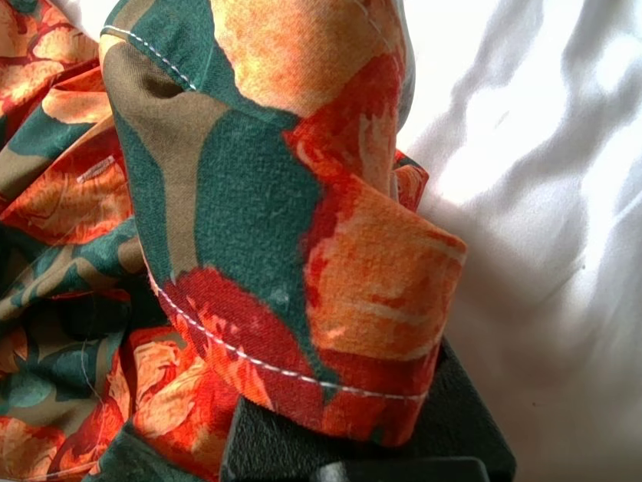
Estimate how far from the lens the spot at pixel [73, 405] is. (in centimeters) about 19.2 centimeters
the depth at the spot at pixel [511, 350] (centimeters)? about 17.9 centimeters
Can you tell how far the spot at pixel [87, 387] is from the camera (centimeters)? about 19.0 centimeters
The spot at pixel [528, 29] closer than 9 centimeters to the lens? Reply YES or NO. NO
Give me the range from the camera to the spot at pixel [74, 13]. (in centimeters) about 29.5 centimeters
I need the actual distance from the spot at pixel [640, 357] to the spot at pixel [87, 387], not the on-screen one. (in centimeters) about 20.0 centimeters
